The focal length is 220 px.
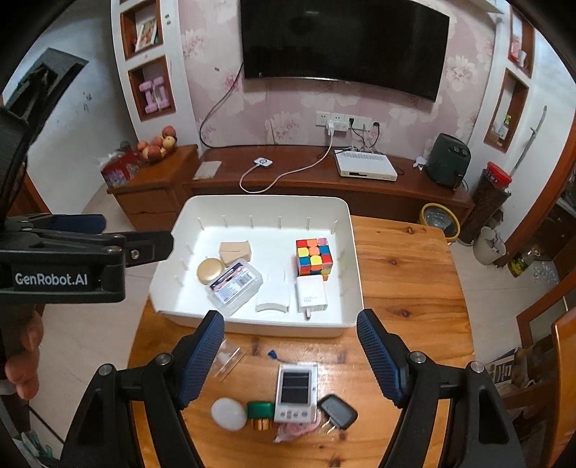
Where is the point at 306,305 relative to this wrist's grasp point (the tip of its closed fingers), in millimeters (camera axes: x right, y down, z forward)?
(22, 41, 204)

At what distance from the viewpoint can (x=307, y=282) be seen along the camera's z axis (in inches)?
14.01

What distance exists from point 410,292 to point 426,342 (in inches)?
3.95

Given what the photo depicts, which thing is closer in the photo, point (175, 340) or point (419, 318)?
point (175, 340)

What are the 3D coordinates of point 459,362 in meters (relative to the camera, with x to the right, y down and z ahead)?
(0.310, 0.198, 0.285)

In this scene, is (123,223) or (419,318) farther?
(123,223)

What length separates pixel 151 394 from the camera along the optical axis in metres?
0.052

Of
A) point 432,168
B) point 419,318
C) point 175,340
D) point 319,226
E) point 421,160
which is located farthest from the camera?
point 421,160

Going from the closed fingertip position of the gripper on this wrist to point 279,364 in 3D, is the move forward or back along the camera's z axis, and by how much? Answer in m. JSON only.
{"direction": "forward", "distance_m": 0.175}

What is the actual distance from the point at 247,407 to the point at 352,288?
0.226m

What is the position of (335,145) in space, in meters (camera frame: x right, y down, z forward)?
(0.269, -0.664, 1.231)

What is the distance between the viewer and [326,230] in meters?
0.454

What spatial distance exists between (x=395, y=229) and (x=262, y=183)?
0.741 meters

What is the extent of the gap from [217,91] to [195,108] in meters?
0.181

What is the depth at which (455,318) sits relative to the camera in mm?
337

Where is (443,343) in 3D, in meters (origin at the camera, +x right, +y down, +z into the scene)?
(0.276, 0.161, 0.311)

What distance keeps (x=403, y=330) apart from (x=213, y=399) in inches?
12.91

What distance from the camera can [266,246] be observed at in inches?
17.04

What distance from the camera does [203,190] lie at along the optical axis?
43.70 inches

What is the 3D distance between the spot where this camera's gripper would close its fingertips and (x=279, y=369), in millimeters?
199

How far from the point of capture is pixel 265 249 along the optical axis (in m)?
0.428

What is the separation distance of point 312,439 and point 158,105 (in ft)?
5.190

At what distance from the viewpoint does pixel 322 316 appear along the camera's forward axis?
349 millimetres

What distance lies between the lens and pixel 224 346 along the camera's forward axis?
318 mm

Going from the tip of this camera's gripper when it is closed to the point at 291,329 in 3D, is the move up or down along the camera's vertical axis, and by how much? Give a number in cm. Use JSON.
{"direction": "down", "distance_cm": 6.1}

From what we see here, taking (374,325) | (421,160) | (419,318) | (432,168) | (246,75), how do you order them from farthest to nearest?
(421,160) → (432,168) → (246,75) → (419,318) → (374,325)
